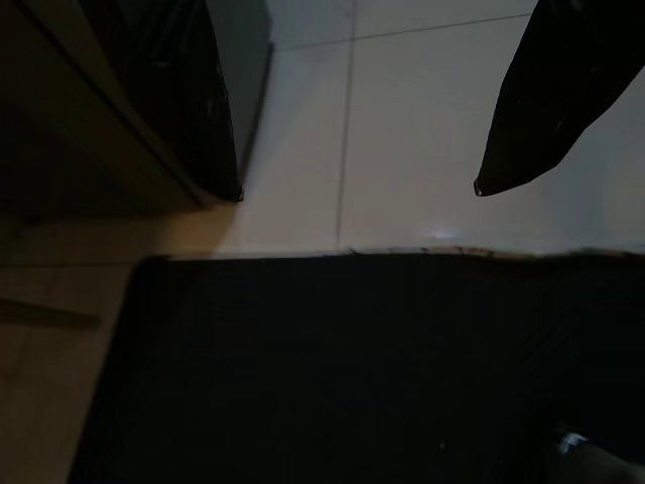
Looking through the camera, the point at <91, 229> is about 87.3 cm away.
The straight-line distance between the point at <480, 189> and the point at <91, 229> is 95.0 cm.
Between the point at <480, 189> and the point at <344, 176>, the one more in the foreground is the point at <480, 189>.
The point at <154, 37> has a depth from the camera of 7.0 cm.
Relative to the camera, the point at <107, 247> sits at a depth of 84.2 cm.
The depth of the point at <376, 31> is 87.8 cm.
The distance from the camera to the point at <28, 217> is 90.1 cm.
